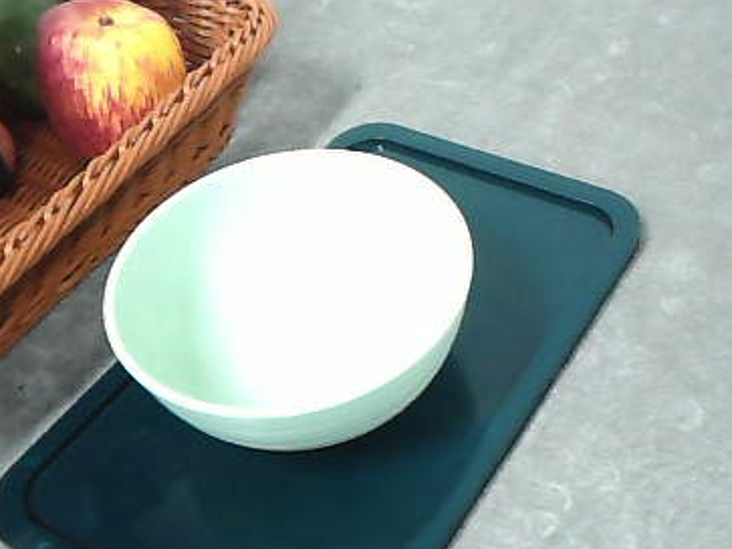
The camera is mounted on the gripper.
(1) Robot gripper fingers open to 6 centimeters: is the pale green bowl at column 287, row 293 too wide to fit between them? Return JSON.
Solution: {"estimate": true}
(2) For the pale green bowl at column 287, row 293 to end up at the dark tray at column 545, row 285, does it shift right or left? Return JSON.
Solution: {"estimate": "right"}
